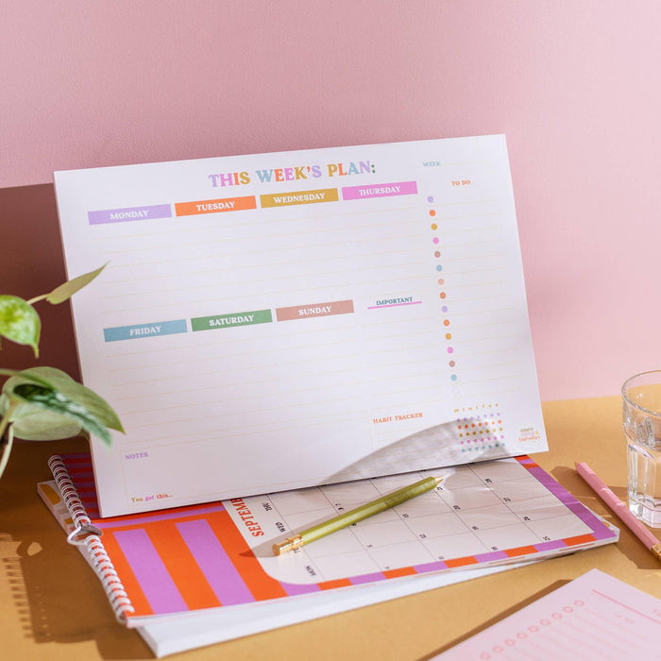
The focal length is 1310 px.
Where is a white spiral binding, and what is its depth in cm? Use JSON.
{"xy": [92, 542], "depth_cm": 76.3}
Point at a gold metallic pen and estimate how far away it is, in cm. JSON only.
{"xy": [356, 515], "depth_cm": 78.4}
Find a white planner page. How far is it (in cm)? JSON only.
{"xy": [300, 317], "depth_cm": 82.7}
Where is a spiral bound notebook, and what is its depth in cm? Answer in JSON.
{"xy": [317, 577], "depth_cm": 73.3}
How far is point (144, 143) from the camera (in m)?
0.859
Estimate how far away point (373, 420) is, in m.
0.836
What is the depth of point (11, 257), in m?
0.867
